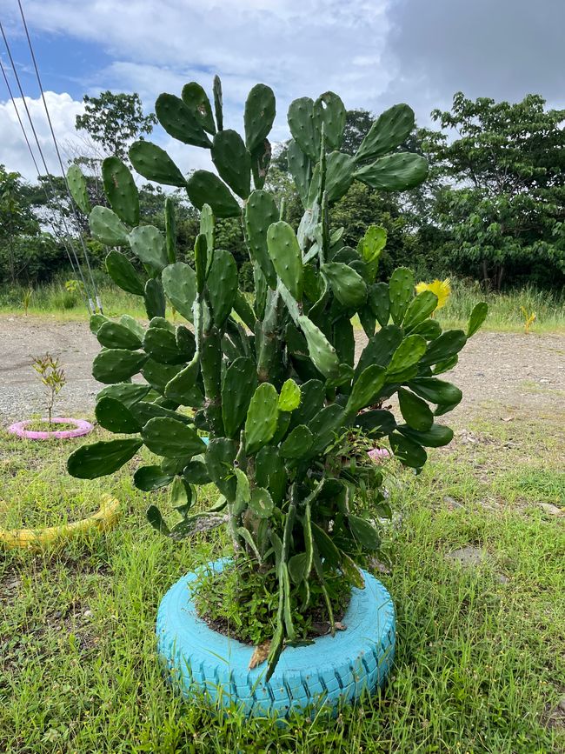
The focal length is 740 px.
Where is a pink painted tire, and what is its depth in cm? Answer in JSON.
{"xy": [53, 435], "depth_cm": 485.2}
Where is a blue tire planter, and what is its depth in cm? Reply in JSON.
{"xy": [295, 664], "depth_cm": 223.7}
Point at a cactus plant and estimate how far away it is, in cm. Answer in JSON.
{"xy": [272, 343], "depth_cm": 232.0}
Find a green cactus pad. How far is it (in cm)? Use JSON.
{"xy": [259, 230], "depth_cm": 224.2}
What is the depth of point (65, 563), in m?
3.311
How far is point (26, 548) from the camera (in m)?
3.314
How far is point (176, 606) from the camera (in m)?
2.568
